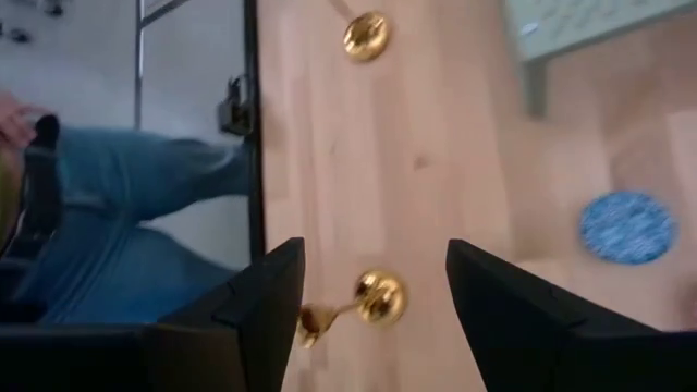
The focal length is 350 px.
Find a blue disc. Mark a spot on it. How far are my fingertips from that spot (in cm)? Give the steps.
Where the fingertips would meet: at (381, 255), depth ~ 10.9 cm
Blue disc: at (627, 223), depth ~ 28.8 cm
Ahead = object depth - fingertip depth = 28.8 - 10.9 = 17.9 cm
Right of the fingertips ~ 22.1 cm
Down from the fingertips ~ 0.5 cm
Total distance = sqrt(ahead**2 + right**2 + down**2) = sqrt(17.9**2 + 22.1**2 + 0.5**2) = 28.4 cm
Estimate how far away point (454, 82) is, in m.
0.413
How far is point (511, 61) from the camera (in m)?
0.386
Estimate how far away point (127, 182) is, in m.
0.769
